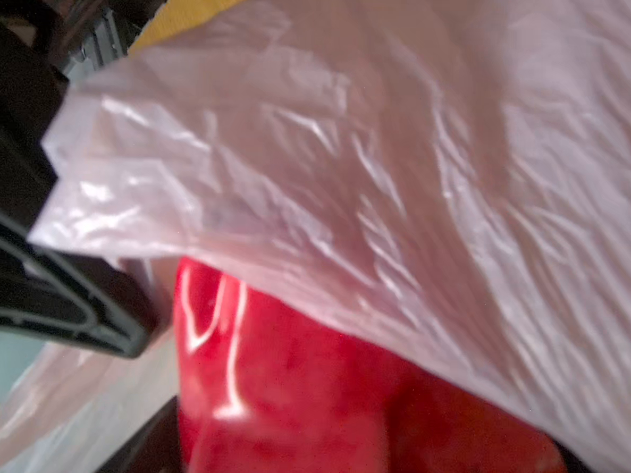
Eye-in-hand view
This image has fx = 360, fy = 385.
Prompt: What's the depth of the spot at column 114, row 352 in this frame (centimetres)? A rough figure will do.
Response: 10 cm

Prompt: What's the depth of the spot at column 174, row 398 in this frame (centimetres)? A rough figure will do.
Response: 10 cm

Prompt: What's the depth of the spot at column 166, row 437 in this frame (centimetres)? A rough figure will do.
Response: 9 cm

